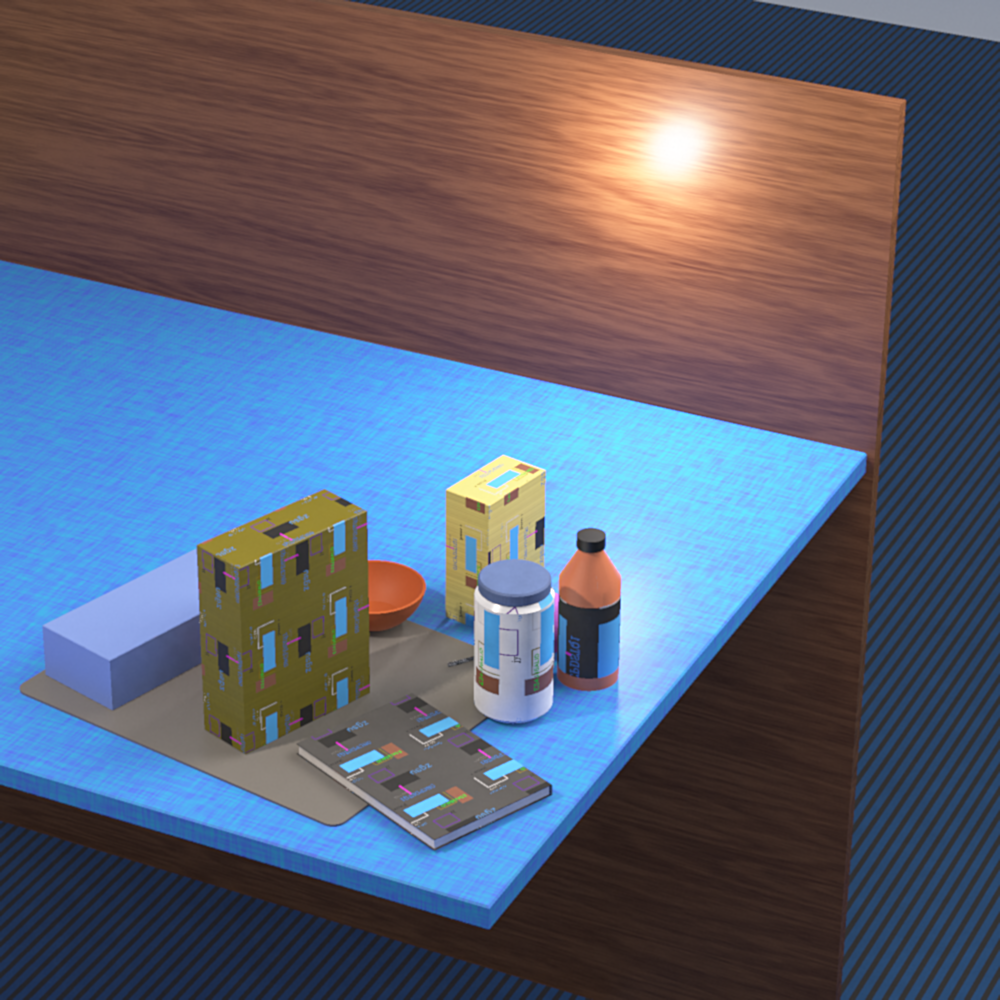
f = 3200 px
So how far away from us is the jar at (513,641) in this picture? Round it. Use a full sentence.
The camera sees the jar at (513,641) at a depth of 10 ft.
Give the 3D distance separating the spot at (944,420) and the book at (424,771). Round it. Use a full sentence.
The real-world distance between the spot at (944,420) and the book at (424,771) is approximately 9 ft.
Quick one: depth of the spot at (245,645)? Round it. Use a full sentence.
The z-distance from the camera to the spot at (245,645) is 10 ft.
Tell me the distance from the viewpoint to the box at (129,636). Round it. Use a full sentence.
Along the camera's viewing axis, the box at (129,636) is 11 ft out.
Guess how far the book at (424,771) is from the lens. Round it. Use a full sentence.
From where the picture was taken, the book at (424,771) is about 10 ft away.
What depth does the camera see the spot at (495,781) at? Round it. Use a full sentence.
The z-distance from the camera to the spot at (495,781) is 10 ft.
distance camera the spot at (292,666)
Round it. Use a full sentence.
The spot at (292,666) is at a depth of 10 ft.
